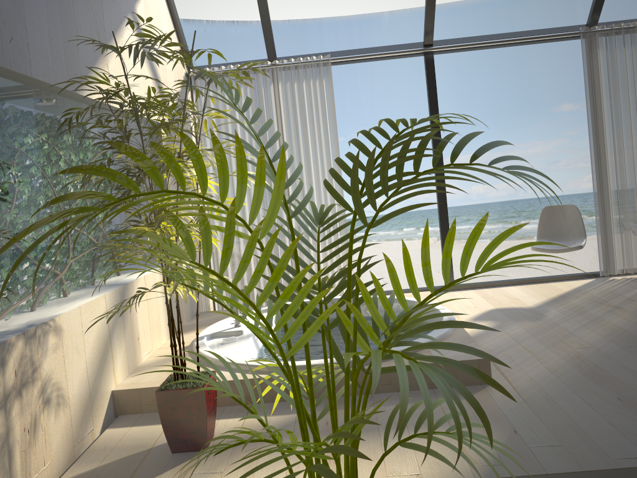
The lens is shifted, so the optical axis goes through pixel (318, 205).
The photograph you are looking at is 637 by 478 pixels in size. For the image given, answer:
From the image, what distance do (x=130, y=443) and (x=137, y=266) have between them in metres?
1.18

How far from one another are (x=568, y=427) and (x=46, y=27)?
2685mm

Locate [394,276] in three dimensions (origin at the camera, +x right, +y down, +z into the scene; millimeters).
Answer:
(143, 132, 1030)

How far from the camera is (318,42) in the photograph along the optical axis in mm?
14831

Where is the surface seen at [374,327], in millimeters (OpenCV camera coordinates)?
(136, 292, 1328)

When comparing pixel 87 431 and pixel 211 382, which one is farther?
pixel 87 431

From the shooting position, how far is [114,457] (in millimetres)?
2229

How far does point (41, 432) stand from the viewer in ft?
6.71

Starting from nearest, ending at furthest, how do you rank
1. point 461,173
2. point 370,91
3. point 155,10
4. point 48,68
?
1. point 461,173
2. point 48,68
3. point 155,10
4. point 370,91

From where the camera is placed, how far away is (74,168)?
2.47 ft

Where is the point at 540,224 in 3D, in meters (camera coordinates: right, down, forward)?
(1.80, 0.15, 4.47)

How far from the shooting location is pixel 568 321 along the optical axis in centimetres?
350

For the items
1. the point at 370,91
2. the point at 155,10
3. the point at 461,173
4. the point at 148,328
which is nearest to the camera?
the point at 461,173

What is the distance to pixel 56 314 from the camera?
89.5 inches

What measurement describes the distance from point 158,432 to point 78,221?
74.9 inches

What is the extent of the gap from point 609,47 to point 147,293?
162 inches

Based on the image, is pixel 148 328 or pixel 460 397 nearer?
pixel 460 397

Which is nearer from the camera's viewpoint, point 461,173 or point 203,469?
point 461,173

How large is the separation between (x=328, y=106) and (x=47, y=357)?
3129 mm

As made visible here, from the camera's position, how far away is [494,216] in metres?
14.6

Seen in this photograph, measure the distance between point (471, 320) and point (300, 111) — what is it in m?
2.19

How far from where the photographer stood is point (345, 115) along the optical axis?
1493 cm

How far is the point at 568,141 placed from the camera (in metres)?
14.1
